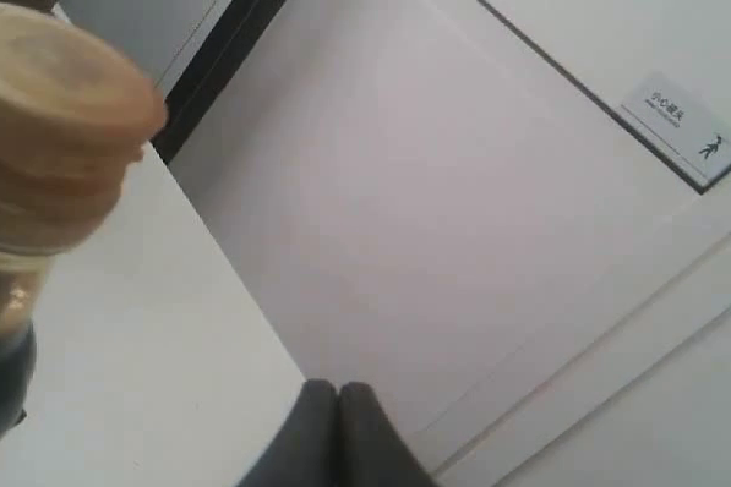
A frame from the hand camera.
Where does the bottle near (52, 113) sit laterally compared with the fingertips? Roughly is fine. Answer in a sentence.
Measured sideways from the fingers, the position of the bottle near (52, 113) is 5 cm left.

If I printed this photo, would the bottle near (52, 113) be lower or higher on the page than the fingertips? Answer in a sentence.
The bottle near (52, 113) is higher in the photo.

